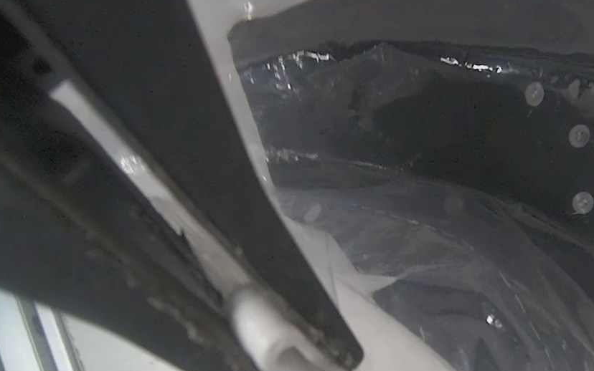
Depth estimate for point (188, 333), please. -> 7.6 centimetres
Depth estimate for point (178, 48), please. -> 6.5 centimetres
Depth estimate for point (92, 247), please. -> 6.6 centimetres
